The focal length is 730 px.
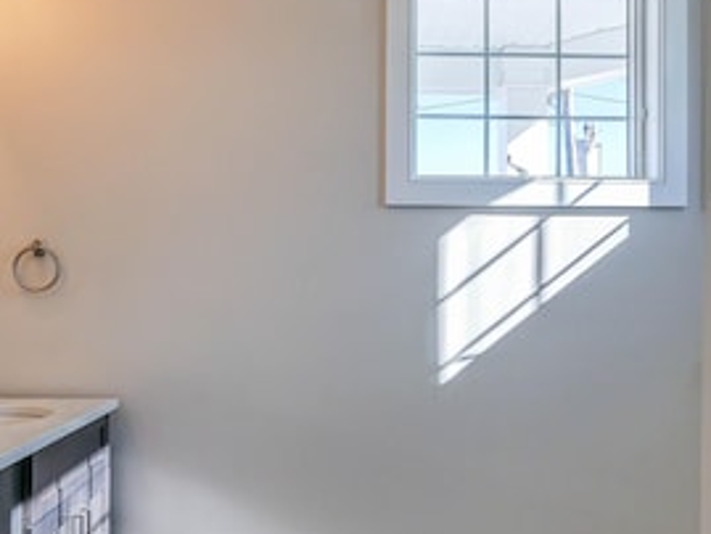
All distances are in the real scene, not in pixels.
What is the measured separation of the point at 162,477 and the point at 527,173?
1.59 m

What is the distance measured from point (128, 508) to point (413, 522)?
3.06 feet

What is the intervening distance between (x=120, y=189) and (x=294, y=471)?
1083mm

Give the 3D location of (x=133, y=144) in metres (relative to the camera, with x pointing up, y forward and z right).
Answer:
(0.39, 2.38, -0.72)

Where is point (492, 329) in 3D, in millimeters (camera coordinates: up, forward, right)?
(-210, 2418, 452)

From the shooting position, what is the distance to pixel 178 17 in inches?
95.2

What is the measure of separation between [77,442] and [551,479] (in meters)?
1.49

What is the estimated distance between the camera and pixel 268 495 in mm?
2347

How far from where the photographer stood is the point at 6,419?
2.07m

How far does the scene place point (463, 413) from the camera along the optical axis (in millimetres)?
2401

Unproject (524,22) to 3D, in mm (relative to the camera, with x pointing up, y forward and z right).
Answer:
(834, 2583, 579)

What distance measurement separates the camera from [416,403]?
2.39m

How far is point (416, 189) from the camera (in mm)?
2413

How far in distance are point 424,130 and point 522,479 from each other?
122 cm

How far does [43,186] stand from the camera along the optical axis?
236 cm

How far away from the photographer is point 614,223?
246cm

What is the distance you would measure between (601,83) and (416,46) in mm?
657

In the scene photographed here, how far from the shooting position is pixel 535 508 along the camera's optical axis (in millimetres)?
2391
